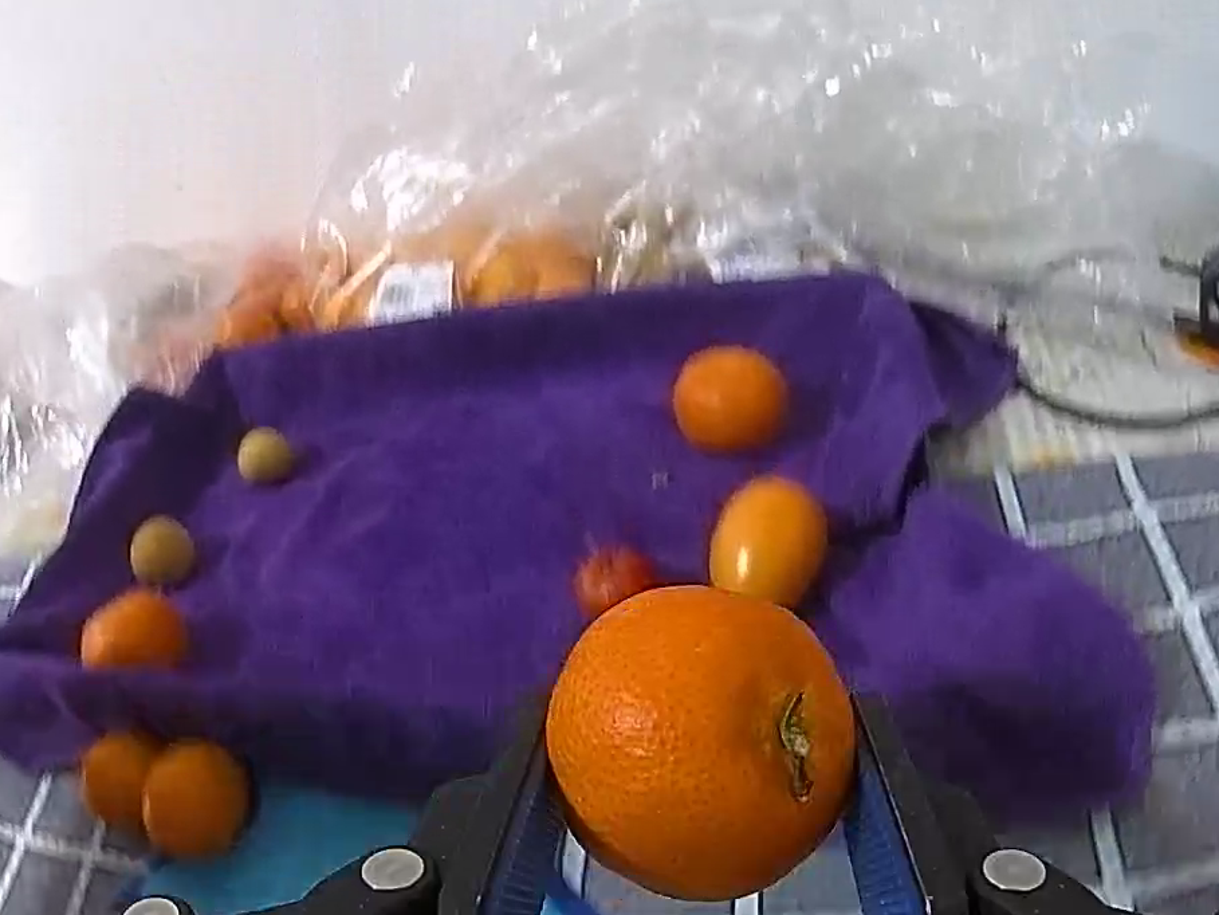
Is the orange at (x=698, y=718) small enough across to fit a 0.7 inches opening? Nope
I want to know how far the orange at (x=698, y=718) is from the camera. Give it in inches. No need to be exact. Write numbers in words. Four inches
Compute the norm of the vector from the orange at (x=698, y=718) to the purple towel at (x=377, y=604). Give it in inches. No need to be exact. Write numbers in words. Eight inches
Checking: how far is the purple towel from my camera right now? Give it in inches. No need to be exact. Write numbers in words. Ten inches
